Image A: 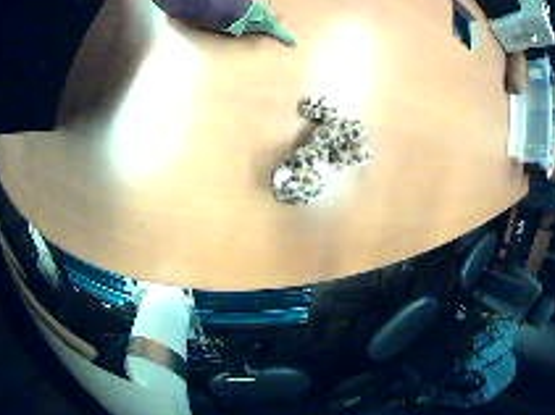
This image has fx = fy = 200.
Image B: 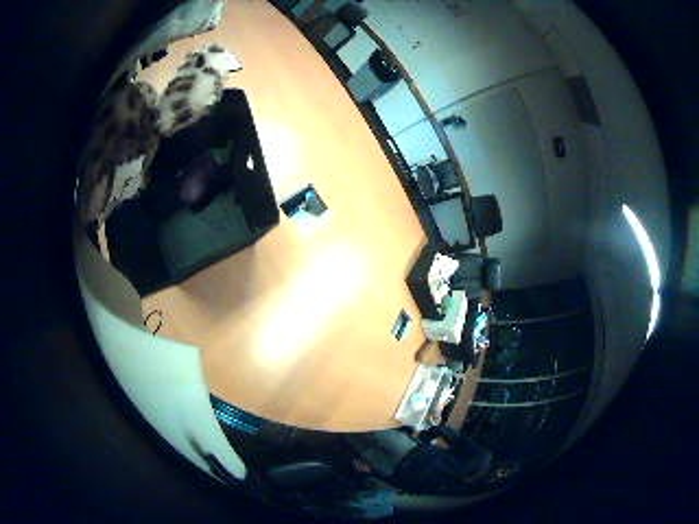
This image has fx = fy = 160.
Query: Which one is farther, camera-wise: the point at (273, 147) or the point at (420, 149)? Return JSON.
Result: {"estimate": "point at (420, 149)"}
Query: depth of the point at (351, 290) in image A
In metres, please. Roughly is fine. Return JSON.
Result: {"estimate_m": 1.48}
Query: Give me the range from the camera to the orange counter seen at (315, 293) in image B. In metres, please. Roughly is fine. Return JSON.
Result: {"estimate_m": 0.52}
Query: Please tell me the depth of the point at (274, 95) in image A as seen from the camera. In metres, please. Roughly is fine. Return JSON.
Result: {"estimate_m": 0.25}
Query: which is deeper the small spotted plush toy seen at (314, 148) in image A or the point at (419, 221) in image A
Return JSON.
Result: {"estimate": "point at (419, 221) in image A"}
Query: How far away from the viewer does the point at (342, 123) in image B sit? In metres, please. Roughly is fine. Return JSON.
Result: {"estimate_m": 0.81}
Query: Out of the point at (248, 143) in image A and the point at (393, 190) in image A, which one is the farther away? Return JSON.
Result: {"estimate": "point at (393, 190) in image A"}
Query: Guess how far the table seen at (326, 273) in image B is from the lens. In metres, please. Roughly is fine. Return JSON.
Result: {"estimate_m": 0.57}
